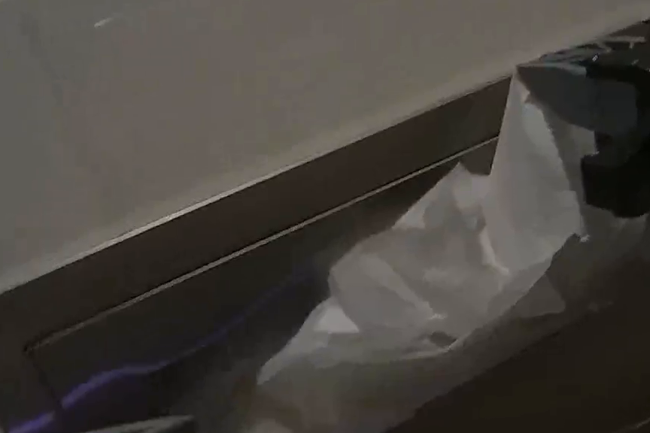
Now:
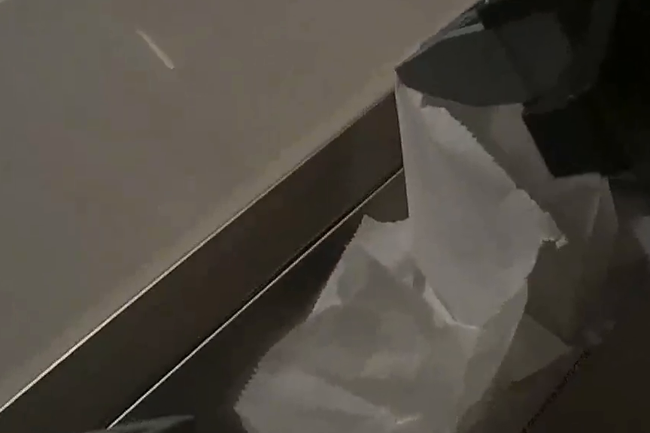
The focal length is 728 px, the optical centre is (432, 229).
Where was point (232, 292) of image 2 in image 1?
[349, 187]
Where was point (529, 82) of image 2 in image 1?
[603, 123]
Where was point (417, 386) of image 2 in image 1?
[455, 297]
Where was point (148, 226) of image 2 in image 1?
[306, 120]
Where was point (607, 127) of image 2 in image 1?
[631, 191]
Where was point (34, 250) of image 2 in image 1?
[223, 112]
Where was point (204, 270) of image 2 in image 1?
[335, 164]
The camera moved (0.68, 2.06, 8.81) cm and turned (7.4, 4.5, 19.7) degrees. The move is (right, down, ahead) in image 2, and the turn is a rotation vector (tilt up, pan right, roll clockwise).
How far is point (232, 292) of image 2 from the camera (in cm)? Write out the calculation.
In image 1: (349, 187)
Lens distortion: small
Corrected for the turn = (349, 187) rotated by (-7.4, -4.5, -19.7) degrees = (298, 320)
Shift in x = 298 - 232 = 66 px
Pixels from centre = 298 - 432 = -134 px
Depth = (focal length * move right - pixels from centre * move ahead) / shift = (728 * 0.68 - (-134) * 8.81) / 66 = (495.04 - (-1180.54)) / 66 = 1675.58 / 66 = 25.4 cm
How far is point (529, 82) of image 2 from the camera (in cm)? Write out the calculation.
In image 1: (603, 123)
Lens distortion: small
Corrected for the turn = (603, 123) rotated by (-7.4, -4.5, -19.7) degrees = (514, 177)
Shift in y = 177 - 82 = 95 px
Pixels from centre = 177 - 229 = -52 px
Depth = (focal length * move down - pixels from centre * move ahead) / shift = (728 * 2.06 - (-52) * 8.81) / 95 = (1499.68 - (-458.12)) / 95 = 1957.8 / 95 = 20.6 cm
